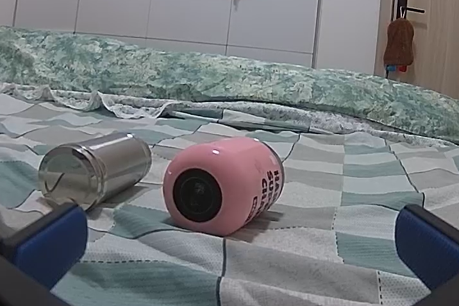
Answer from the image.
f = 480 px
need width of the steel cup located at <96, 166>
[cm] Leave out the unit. 6.0
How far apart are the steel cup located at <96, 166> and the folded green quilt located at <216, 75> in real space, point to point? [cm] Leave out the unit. 80.8
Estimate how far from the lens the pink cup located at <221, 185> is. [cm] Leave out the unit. 37.9
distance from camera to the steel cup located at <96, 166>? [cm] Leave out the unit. 41.9
